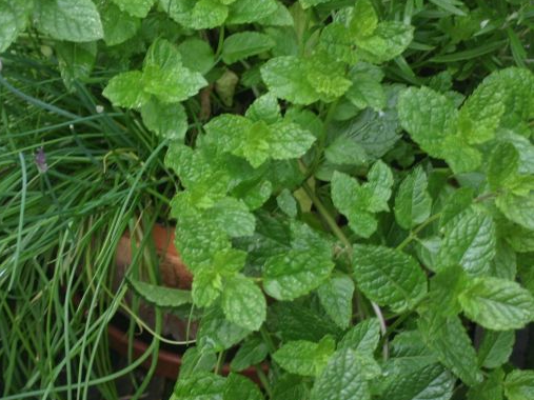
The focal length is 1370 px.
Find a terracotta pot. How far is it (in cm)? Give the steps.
Pixel: (147, 311)
Endpoints: (154, 226), (175, 380)
Apparent size = √((175 − 154)² + (380 − 226)²) = 155 px
Real size ≈ 9.6 cm
Depth = focal length × real size / apparent size = 1370 × 9.6 / 155 = 84.9 cm
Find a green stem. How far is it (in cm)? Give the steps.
Pixel: (327, 215)
Endpoints: (299, 161), (350, 250)
Apparent size = √((350 − 299)² + (250 − 161)²) = 103 px
Real size ≈ 5.9 cm
Depth = focal length × real size / apparent size = 1370 × 5.9 / 103 = 78.5 cm
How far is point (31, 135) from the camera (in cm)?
85.0
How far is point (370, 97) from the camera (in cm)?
76.3
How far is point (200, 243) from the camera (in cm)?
71.2
